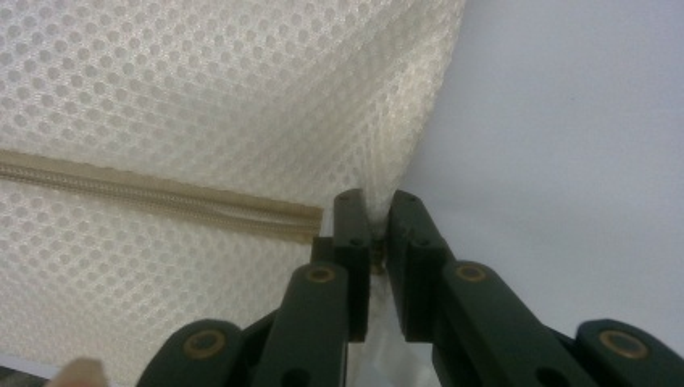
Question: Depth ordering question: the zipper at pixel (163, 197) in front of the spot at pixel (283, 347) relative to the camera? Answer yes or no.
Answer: no

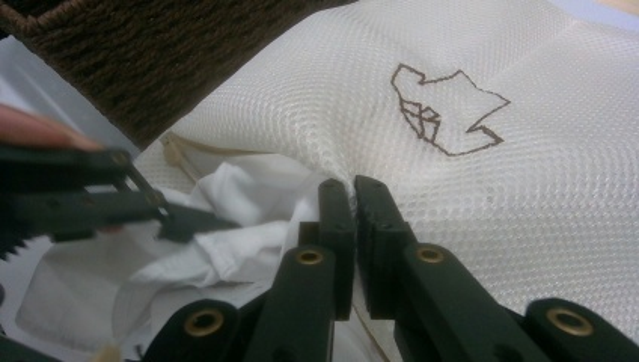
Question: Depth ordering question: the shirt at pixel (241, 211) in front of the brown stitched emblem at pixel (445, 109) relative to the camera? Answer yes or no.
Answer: yes

